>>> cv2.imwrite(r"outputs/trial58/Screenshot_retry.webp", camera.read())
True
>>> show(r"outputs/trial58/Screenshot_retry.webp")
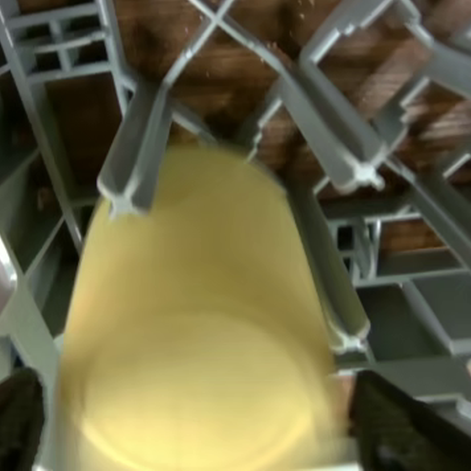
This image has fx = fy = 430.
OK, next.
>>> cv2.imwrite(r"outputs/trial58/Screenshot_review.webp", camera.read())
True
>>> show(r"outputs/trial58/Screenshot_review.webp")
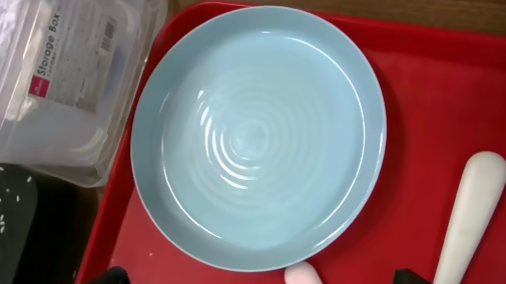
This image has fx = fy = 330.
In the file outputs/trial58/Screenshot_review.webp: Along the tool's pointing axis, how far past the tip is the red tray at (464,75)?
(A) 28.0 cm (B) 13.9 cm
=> B
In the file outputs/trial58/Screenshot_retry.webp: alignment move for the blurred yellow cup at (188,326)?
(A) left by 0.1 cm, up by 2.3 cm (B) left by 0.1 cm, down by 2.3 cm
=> A
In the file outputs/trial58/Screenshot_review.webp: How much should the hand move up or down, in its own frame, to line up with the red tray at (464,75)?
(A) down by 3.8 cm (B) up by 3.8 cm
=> B
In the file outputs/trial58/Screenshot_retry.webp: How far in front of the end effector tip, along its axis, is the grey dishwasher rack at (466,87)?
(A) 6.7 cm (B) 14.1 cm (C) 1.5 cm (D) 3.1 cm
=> A
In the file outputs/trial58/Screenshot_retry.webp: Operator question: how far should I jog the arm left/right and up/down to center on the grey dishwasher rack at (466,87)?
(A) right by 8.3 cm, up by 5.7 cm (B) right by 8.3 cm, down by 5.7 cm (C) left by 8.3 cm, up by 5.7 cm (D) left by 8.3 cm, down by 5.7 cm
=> A
